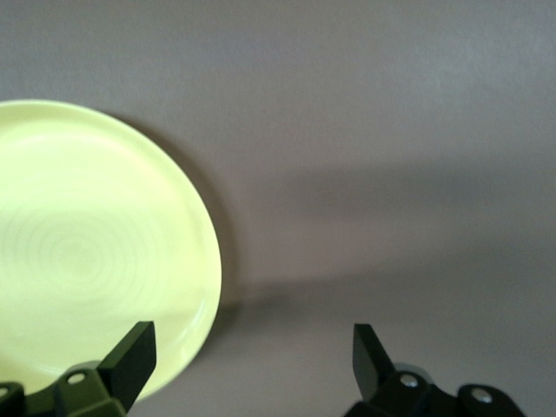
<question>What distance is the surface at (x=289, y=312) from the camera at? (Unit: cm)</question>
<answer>It's about 21.7 centimetres away.</answer>
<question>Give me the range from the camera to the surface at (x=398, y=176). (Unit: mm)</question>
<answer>It's 202 millimetres away.</answer>
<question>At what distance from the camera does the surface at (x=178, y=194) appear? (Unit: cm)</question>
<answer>The camera is 19.4 centimetres from the surface at (x=178, y=194).</answer>
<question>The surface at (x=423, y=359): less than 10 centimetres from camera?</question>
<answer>No</answer>
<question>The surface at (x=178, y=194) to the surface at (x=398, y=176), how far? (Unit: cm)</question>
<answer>roughly 13.1 centimetres</answer>
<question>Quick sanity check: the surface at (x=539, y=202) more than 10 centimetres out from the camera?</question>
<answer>Yes</answer>
